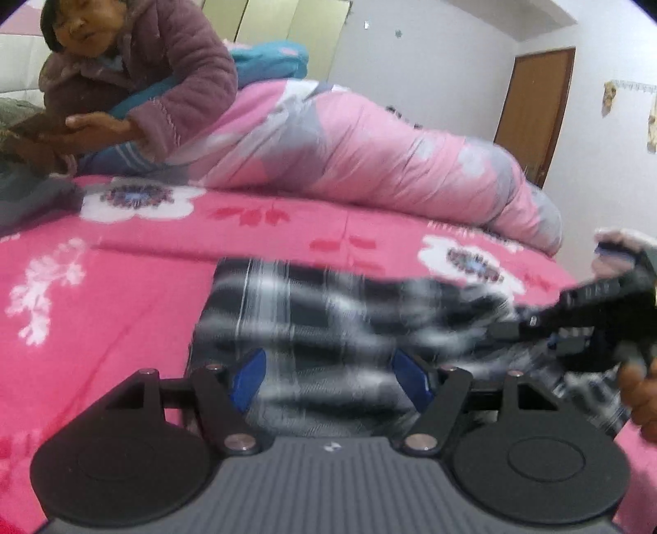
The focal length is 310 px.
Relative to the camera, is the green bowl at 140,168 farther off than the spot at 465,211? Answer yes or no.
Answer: I can't answer that: there isn't a green bowl in the photo.
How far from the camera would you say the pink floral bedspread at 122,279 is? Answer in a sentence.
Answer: It's about 0.240 meters away.
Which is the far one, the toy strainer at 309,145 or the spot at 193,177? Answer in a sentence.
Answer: I can't find the toy strainer in this picture.
